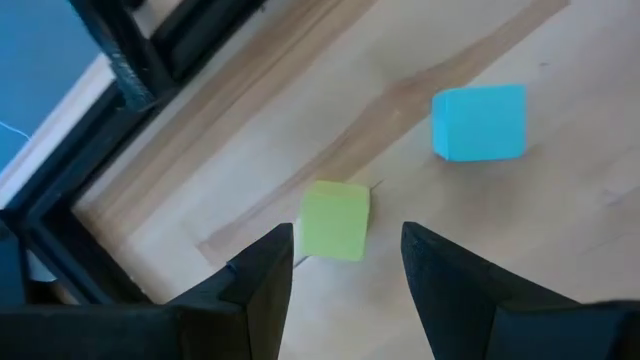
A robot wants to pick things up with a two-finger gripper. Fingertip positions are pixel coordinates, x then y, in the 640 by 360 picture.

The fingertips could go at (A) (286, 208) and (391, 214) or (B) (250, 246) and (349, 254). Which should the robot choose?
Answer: A

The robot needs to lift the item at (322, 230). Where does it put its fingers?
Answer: [[289, 208], [388, 215]]

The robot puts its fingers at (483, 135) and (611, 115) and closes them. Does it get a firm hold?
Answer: No

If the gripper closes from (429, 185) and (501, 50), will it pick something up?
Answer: Yes

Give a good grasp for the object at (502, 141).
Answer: [[409, 130], [530, 118]]

